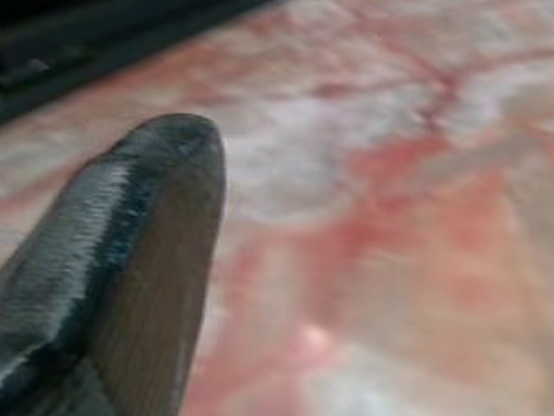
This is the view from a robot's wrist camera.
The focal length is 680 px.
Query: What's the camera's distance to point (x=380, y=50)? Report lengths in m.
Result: The camera is 0.571 meters from point (x=380, y=50).
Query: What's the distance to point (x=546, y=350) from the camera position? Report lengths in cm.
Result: Estimated at 23.1 centimeters.
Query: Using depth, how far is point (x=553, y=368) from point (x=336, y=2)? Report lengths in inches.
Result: ~23.9 inches
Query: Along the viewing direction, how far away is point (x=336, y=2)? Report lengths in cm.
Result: It's 75.7 centimeters away.
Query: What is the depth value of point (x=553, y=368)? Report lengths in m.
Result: About 0.223 meters from the camera.
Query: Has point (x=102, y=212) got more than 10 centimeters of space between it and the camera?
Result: no
